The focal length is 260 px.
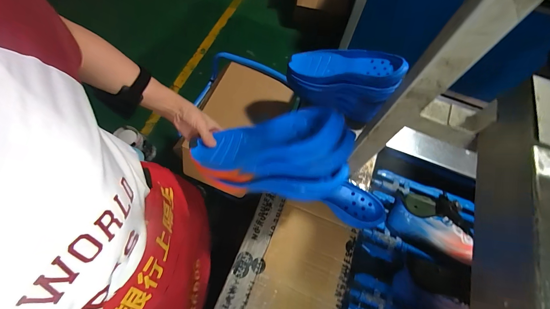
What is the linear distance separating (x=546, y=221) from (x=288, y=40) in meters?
1.910

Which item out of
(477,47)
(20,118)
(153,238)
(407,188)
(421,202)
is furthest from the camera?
(407,188)

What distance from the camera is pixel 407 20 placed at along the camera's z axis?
1.402 m

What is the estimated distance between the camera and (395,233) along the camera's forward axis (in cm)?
63.9

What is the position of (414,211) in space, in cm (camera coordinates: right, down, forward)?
(33.4, 13.6, 61.6)

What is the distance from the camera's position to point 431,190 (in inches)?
27.87

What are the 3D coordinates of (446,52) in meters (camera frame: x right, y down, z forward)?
(0.190, -0.113, 0.285)

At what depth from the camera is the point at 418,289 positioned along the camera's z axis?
54.8 cm

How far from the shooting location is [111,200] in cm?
22.8

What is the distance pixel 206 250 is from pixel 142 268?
1.004 feet

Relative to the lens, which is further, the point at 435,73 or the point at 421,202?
the point at 421,202

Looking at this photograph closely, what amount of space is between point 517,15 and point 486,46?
36 mm

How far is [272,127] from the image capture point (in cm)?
42.7

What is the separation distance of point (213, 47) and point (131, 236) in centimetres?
182.4

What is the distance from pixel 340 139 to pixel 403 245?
1.394 feet

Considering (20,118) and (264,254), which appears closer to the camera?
(20,118)

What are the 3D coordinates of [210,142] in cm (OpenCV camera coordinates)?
(-12.2, -2.2, 48.4)

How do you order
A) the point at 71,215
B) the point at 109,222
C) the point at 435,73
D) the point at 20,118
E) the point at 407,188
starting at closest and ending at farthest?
the point at 20,118, the point at 71,215, the point at 109,222, the point at 435,73, the point at 407,188

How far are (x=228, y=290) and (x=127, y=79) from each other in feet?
1.455

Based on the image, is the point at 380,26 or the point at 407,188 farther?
the point at 380,26

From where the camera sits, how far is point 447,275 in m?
0.527

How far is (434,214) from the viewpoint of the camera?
0.595m

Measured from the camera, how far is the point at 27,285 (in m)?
0.180
